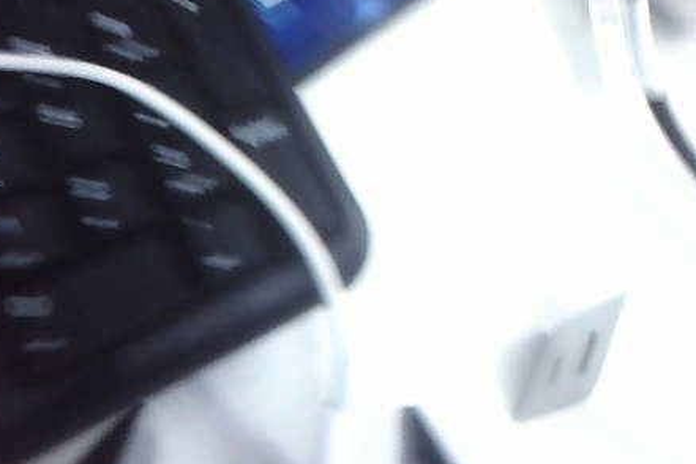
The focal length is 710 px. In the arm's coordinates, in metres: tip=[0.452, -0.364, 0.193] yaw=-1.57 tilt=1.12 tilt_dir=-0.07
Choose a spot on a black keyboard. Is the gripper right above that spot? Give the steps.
Black keyboard: pixel (40, 256)
Going straight down, the gripper lands: below the picture
Offset right in the picture ≈ -0.049 m
Offset up in the picture ≈ 0.040 m
Picture right, in the arm's axes = (cos(yaw), sin(yaw)) = (cos(-1.57), sin(-1.57)) = (0.001, -1.000)
Picture up, in the arm's axes = (-sin(yaw), cos(yaw)) = (1.000, 0.001)
Move = offset right × picture right + offset up × picture up = -0.049 × (0.001, -1.000) + 0.040 × (1.000, 0.001) = (0.040, 0.049) m
Target = tip + move = (0.452, -0.364) + (0.040, 0.049) = (0.492, -0.315) m
Length of the move = √(0.040² + 0.049²) = 0.063 m
Lined up (within 0.02 m)? 0.063 ≥ 0.02, so no
